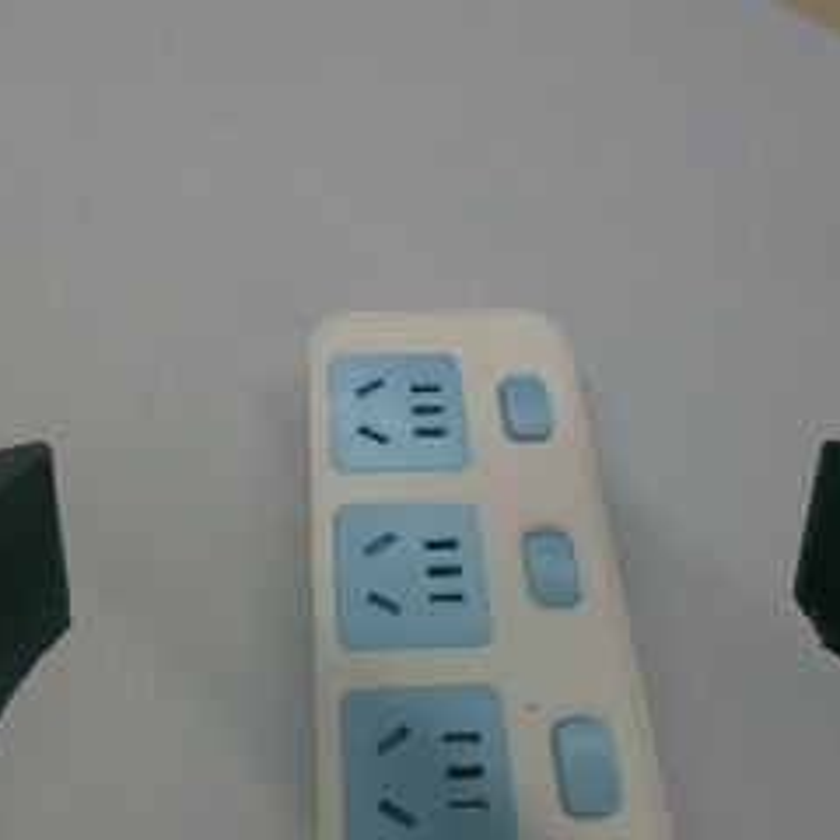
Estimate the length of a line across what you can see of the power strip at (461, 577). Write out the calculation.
Physical span ≈ 6.9 cm
Edge pixels: (317, 581), (615, 574)
Apparent span = √((615 − 317)² + (581 − 574)²) = 298 px
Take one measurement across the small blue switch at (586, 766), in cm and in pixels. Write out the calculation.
Physical span ≈ 1.3 cm
Edge pixels: (557, 771), (616, 763)
Apparent span = √((616 − 557)² + (771 − 763)²) = 60 px
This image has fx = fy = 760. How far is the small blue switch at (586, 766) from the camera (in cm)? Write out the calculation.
Depth = focal length × physical span / apparent span = 760 × 1.3 / 60 = 16.5 cm
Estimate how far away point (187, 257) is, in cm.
25.4
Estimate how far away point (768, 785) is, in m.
0.184
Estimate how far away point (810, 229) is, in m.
0.273
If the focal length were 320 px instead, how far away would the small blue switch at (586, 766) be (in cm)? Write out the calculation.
Depth = focal length × physical span / apparent span = 320 × 1.3 / 60 = 6.9 cm
